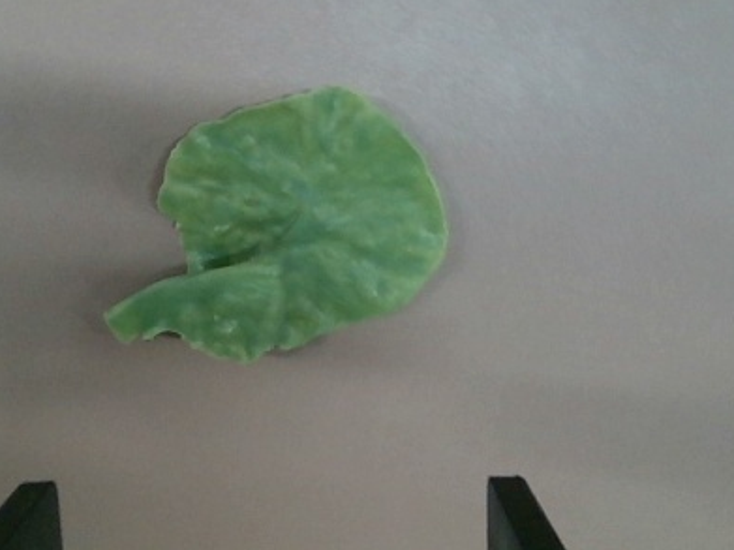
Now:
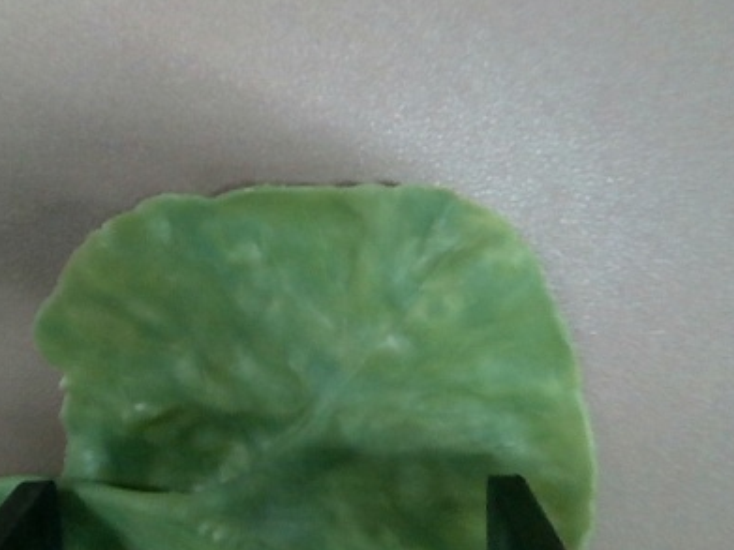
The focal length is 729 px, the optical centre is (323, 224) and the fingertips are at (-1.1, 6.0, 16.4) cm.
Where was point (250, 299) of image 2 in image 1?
[255, 163]
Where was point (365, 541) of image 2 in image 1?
[340, 267]
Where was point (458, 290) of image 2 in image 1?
[349, 135]
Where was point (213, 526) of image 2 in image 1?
[265, 275]
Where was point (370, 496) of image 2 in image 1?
[338, 244]
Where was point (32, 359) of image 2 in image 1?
[159, 216]
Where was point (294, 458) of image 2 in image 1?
[297, 235]
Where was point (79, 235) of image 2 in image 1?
[166, 152]
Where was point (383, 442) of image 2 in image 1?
[338, 216]
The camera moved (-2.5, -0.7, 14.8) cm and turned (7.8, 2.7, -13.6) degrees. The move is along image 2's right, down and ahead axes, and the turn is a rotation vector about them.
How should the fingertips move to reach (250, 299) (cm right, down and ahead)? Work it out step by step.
In image 1: (255, 163)
Lens distortion: small
Corrected for the turn = (255, 163) rotated by (-7.8, -2.7, 13.6) degrees = (225, 243)
Parallax in y = 243 - 299 = -56 px
Pixels from centre = 243 - 224 = 19 px
Depth = (focal length · move down - pixels from centre · move ahead) / parallax = (729 · (-0.7) - 19 · 14.8) / (-56) = (-510.3 - 281.2) / (-56) = -791.5 / (-56) = 14.1 cm
Right of the camera = (x - centre x) · depth / focal length = (250 - 323) · 14.1 / 729 = -1.4 cm
Down from the camera = (y - centre y) · depth / focal length = (299 - 224) · 14.1 / 729 = 1.5 cm
From the fingertips = (right, down, depth) - fingertips = (-1.4, 1.5, 14.1) - (-1.1, 6.0, 16.4) = (-0.3, -4.5, -2.3) cm
Between the fingers? no
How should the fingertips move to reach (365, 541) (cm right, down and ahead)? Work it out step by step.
In image 1: (340, 267)
Lens distortion: small
Corrected for the turn = (340, 267) rotated by (-7.8, -2.7, 13.6) degrees = (283, 366)
Parallax in y = 366 - 541 = -175 px
Pixels from centre = 366 - 224 = 142 px
Depth = (focal length · move down - pixels from centre · move ahead) / parallax = (729 · (-0.7) - 142 · 14.8) / (-175) = (-510.3 - 2101.6) / (-175) = -2611.9 / (-175) = 14.9 cm
Right of the camera = (x - centre x) · depth / focal length = (365 - 323) · 14.9 / 729 = 0.9 cm
Down from the camera = (y - centre y) · depth / focal length = (541 - 224) · 14.9 / 729 = 6.5 cm
From the fingertips = (right, down, depth) - fingertips = (0.9, 6.5, 14.9) - (-1.1, 6.0, 16.4) = (2.0, 0.5, -1.5) cm
Between the fingers? yes
